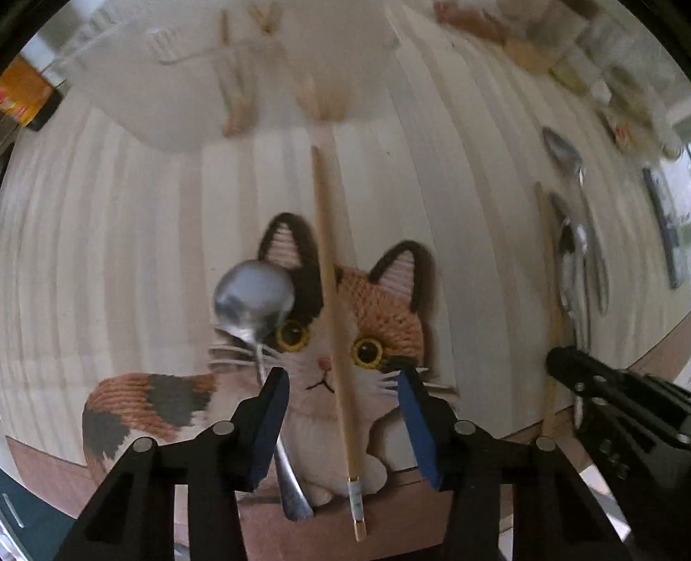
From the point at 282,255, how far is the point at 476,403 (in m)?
0.133

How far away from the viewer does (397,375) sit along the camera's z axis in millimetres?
136

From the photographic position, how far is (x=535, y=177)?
0.519 feet

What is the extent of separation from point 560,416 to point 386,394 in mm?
133

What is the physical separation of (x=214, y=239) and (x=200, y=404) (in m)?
0.089

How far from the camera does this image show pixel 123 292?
0.432 feet

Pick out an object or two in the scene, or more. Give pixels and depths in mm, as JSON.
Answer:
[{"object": "cat-shaped mat", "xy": [340, 319], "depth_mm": 137}, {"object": "small spoon", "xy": [254, 300], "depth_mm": 130}]

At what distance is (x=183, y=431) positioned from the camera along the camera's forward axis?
0.124m

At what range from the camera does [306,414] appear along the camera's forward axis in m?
0.130

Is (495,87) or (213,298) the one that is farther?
(495,87)

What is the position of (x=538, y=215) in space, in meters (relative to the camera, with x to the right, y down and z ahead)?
(0.127, -0.046, 0.154)

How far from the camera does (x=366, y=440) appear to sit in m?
0.130

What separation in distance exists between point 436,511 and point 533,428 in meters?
0.082

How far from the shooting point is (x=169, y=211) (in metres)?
0.140

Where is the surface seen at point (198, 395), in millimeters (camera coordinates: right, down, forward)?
(-79, 60, 127)

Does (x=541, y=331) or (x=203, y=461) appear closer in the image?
(x=203, y=461)

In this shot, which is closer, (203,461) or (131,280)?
(203,461)

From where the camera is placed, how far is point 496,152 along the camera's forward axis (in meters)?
0.158
